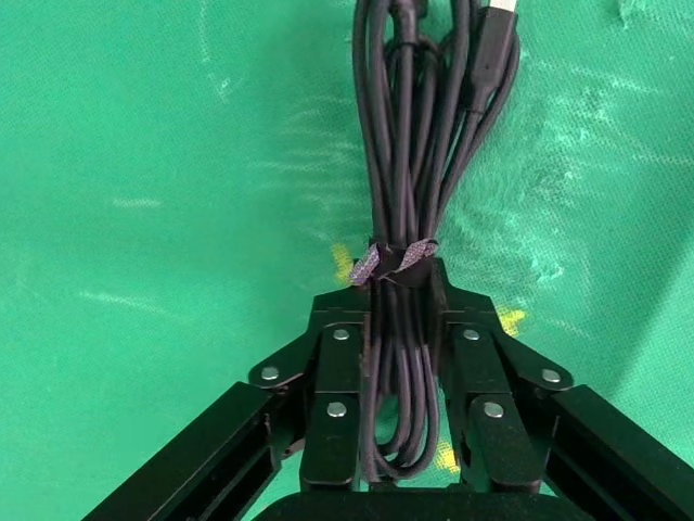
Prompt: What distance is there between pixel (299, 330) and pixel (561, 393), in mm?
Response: 120 mm

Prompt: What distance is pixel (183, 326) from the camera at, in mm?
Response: 201 mm

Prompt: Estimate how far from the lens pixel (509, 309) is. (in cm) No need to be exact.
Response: 19 cm

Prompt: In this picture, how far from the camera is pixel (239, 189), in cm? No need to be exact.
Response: 19 cm

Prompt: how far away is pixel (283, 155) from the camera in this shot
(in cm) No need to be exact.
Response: 19 cm

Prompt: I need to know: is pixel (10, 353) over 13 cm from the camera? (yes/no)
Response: yes

